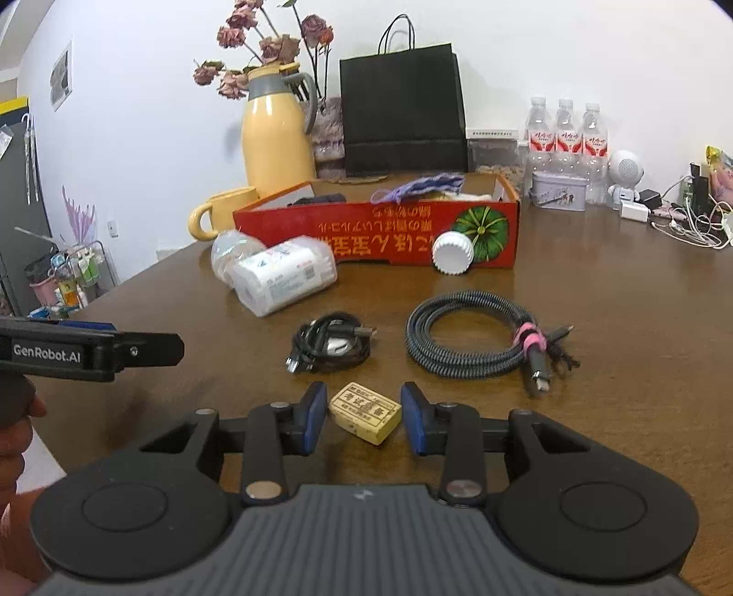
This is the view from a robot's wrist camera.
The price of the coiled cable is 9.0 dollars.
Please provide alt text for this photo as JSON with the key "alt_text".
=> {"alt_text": "A gripper holds a small block at a table with coiled cables, a box and plastic bottles."}
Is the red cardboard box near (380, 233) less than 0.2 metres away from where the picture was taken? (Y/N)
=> N
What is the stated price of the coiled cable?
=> The stated price of the coiled cable is 9.0 dollars.
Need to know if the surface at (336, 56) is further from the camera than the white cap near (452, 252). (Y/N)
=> Y
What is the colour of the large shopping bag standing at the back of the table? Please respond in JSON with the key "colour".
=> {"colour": "black"}
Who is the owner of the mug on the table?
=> The photo cannot show that.
